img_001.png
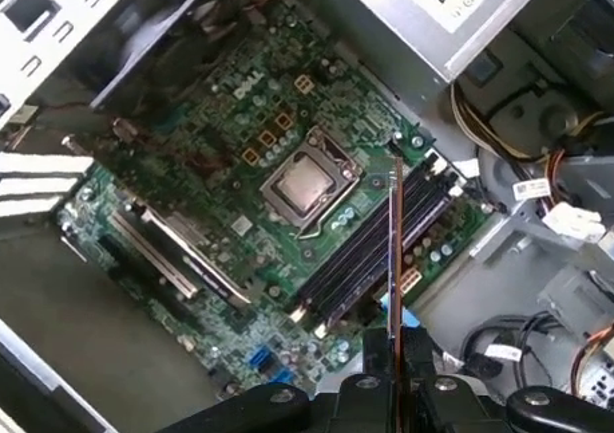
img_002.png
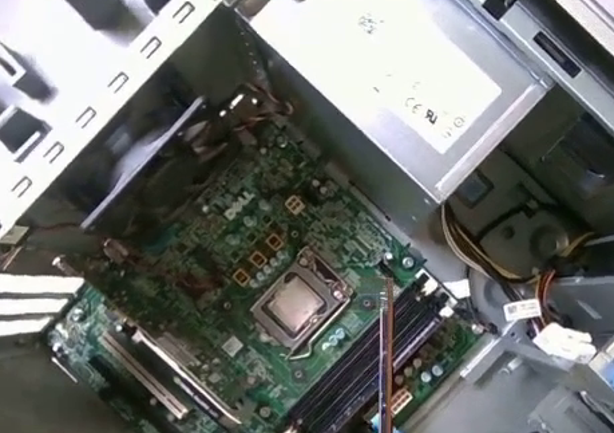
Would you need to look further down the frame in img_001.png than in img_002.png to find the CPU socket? No
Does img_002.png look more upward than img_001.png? Yes
